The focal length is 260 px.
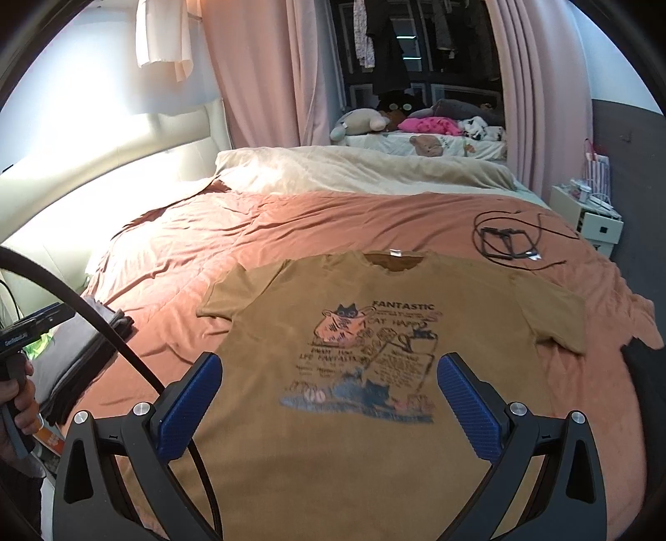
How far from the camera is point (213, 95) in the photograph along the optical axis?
1268mm

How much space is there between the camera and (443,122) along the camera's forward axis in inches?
51.47

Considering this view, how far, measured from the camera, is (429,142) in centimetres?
126.5

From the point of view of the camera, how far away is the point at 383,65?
1.264 metres

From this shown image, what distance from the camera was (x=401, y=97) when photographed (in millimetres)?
1568

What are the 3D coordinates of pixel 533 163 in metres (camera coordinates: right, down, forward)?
(1.187, -0.697, 1.128)

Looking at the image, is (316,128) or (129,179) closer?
(129,179)

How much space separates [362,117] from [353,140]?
150mm

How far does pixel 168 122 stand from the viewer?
1030 mm

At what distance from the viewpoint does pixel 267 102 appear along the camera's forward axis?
4.173 feet

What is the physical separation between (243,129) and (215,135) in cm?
18.2

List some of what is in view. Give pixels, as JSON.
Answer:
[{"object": "black cable", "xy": [508, 241]}, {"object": "bed", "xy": [250, 233]}, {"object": "flat brown T-shirt", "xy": [333, 437]}]

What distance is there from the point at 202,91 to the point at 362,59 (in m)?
0.999

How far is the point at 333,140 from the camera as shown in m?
1.383

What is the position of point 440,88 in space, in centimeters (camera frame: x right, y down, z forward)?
(87.1, -153.1, 159.1)

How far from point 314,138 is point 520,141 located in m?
1.187

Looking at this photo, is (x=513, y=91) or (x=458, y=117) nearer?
(x=513, y=91)
